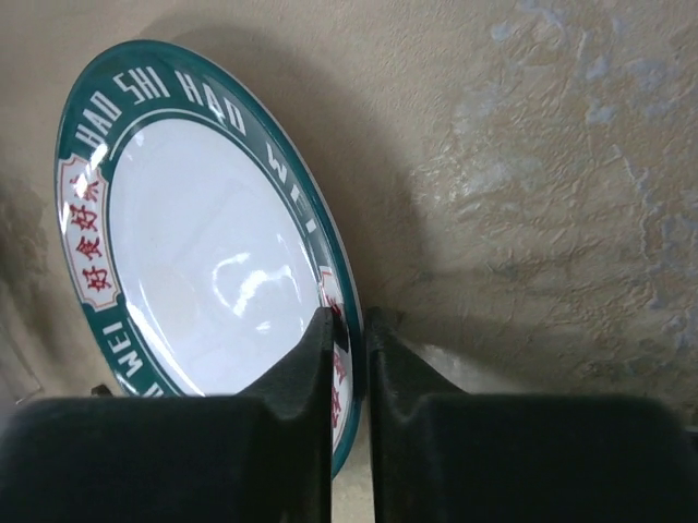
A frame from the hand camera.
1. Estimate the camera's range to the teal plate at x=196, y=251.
It's roughly 19.3 centimetres from the lens.
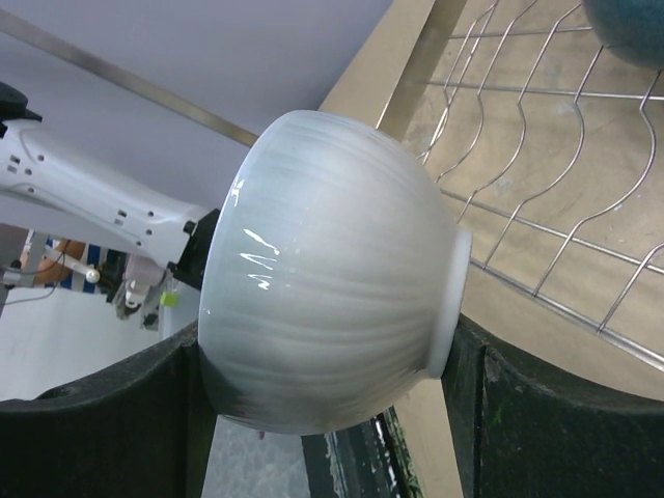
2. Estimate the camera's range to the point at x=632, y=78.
It's roughly 25.9 centimetres from the lens.
